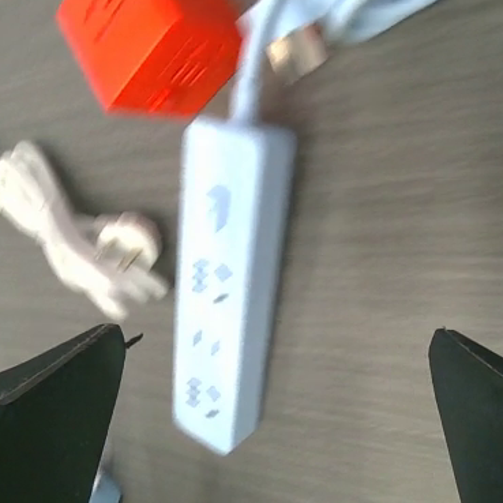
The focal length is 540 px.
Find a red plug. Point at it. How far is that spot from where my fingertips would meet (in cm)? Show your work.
Where the fingertips would meet: at (274, 340), depth ≈ 14.9 cm
Red plug: at (147, 17), depth ≈ 22.6 cm
Forward = object depth − fingertip depth = 22.6 − 14.9 = 7.7 cm
Right of the fingertips ≈ -5.5 cm
Down from the fingertips ≈ -12.8 cm
Straight-line distance = √(forward² + right² + down²) = √(7.7² + (-5.5)² + (-12.8)²) = 15.9 cm
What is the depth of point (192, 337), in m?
0.285
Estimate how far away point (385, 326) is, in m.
0.252
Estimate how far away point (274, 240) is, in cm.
26.5
